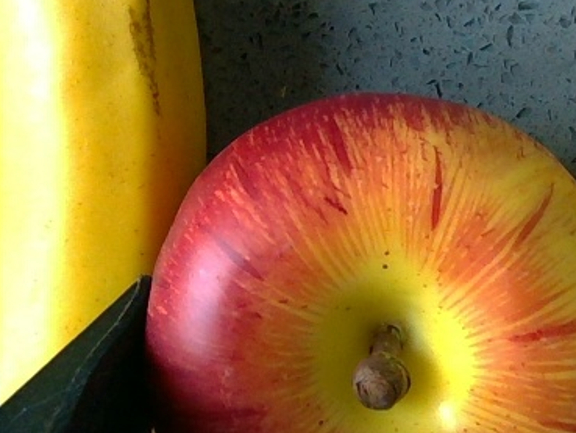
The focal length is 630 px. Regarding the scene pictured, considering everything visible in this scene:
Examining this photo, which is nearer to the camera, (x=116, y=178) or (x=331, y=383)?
(x=331, y=383)

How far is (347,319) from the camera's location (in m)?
0.08

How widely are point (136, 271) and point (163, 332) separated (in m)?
0.03

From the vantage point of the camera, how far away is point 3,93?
10.7cm

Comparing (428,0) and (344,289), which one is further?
(428,0)

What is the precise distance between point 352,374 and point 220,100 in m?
0.08

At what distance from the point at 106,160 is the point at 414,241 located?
5.6 cm

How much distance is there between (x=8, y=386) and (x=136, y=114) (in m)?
0.05

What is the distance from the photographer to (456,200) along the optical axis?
0.07 meters

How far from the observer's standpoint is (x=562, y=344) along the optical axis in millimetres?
75

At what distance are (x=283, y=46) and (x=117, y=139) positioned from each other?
0.161 ft

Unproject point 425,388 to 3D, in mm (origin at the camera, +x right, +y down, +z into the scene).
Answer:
(17, 21, 79)

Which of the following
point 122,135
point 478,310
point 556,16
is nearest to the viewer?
point 478,310

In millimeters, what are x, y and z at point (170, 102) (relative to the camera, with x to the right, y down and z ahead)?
(-21, -21, 112)

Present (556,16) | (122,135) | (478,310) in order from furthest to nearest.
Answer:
1. (556,16)
2. (122,135)
3. (478,310)

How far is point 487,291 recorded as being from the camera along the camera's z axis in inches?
2.95

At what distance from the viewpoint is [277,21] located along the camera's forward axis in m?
0.14

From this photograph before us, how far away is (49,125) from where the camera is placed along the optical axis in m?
0.10

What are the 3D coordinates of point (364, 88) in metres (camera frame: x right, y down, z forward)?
(0.017, -0.029, 0.137)

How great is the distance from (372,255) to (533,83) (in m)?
0.08

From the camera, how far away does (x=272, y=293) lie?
0.08m

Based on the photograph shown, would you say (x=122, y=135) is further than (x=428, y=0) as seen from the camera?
No

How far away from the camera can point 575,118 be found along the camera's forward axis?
13.5 cm
